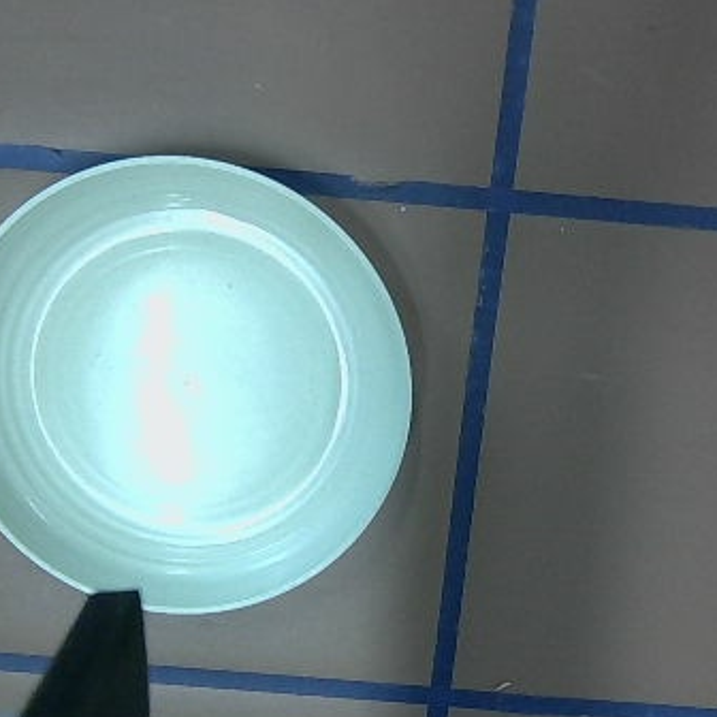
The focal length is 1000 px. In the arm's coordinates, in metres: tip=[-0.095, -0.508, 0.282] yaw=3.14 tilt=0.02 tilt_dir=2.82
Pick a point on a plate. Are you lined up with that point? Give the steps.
Plate: at (176, 365)
Spot straight below the gripper: (401, 328)
Gap right in the image ≈ -0.098 m
Gap up in the image ≈ -0.018 m
Image right, in the arm's axes = (cos(yaw), sin(yaw)) = (cos(3.14), sin(3.14)) = (-1.000, 0.002)
Image up, in the arm's axes = (-sin(yaw), cos(yaw)) = (-0.002, -1.000)
Move = gap right · image right + gap up · image up = -0.098 · (-1.000, 0.002) + (-0.018) · (-0.002, -1.000) = (0.098, 0.018) m
Target = tip + move = (-0.095, -0.508) + (0.098, 0.018) = (0.003, -0.490) m
Distance to move = √(0.098² + 0.018²) = 0.100 m
Lined up (within 0.02 m)? 0.100 ≥ 0.02, so no
